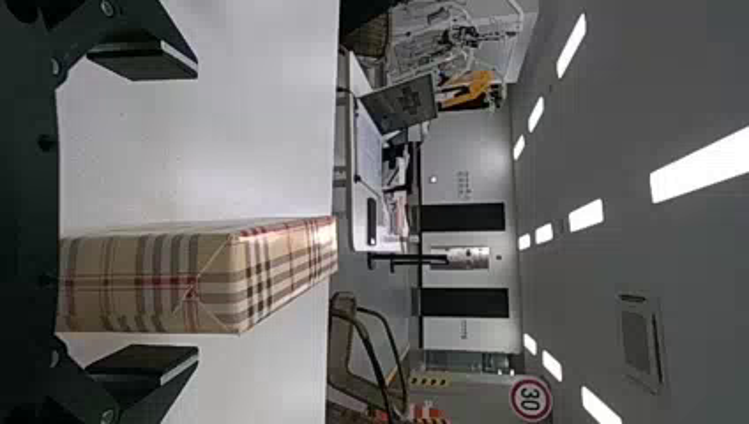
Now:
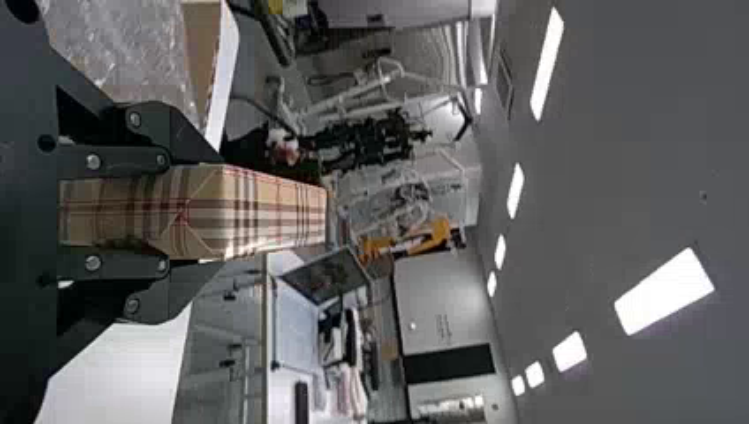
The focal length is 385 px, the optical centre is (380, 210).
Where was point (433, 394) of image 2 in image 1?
[444, 242]
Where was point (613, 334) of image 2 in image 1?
[639, 202]
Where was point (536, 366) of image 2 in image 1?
[547, 227]
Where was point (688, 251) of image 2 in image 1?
out of view
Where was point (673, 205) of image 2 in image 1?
out of view
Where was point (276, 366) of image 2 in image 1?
[358, 179]
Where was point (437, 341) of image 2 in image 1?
[455, 196]
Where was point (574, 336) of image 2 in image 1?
[596, 203]
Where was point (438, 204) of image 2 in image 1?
[486, 53]
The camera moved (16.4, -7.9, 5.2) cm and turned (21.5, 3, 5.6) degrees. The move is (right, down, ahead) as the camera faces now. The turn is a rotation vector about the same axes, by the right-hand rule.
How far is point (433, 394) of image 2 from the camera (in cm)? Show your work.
Match in image 1: (444, 242)
Lens distortion: small
Corrected for the turn = (444, 242) rotated by (-21.5, -3, -5.6) degrees = (440, 392)
Parallax in x = 440 − 433 = 7 px, too small to triangulate
Depth ≈ 895.9 cm
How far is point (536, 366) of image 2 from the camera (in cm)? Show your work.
Match in image 1: (547, 227)
Lens distortion: small
Corrected for the turn = (547, 227) rotated by (-21.5, -3, -5.6) degrees = (544, 362)
Parallax in x = 544 − 536 = 8 px, too small to triangulate
Depth ≈ 626.4 cm
